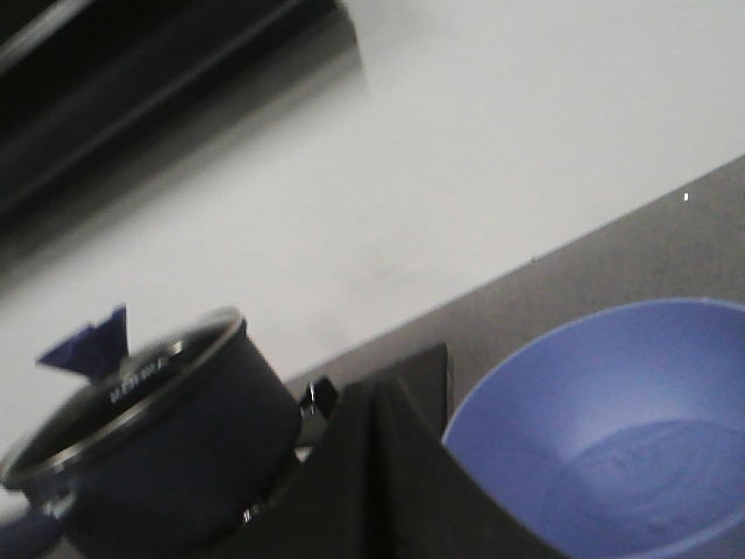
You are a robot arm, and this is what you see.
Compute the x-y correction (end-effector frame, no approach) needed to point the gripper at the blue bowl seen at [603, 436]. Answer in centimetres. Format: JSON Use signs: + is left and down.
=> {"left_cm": -11.7, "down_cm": 11.3}
